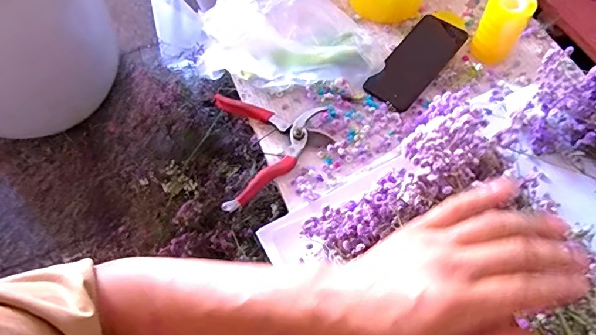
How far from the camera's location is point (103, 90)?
1.425 meters

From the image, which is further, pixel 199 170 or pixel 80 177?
pixel 80 177

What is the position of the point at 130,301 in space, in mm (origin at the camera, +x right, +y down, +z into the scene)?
(-126, 101, 322)

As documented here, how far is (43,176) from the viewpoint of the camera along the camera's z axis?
4.393ft

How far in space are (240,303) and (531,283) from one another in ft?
0.620

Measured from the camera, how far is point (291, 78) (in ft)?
1.975

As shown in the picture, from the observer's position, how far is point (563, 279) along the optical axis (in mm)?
261

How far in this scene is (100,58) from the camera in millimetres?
1334

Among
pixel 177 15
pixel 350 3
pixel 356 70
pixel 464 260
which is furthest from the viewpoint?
pixel 177 15

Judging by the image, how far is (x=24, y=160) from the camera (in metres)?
1.365

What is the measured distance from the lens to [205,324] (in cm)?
31.9

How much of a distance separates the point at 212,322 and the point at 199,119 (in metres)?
0.873

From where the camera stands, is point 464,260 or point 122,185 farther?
point 122,185

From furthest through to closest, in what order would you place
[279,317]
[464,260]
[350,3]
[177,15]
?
[177,15]
[350,3]
[279,317]
[464,260]

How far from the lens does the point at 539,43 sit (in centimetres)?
66.8

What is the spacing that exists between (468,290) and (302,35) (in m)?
0.431

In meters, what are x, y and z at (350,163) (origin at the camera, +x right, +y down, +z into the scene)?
(0.071, -0.006, 0.577)

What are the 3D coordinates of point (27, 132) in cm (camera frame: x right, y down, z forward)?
(-82.9, -10.7, 131.3)

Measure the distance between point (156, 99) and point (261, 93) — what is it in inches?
20.22

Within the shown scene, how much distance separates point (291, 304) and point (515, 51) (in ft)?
1.844

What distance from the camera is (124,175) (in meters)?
1.286

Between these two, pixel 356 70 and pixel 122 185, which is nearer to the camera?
pixel 356 70

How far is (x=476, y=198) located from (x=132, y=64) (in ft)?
4.782
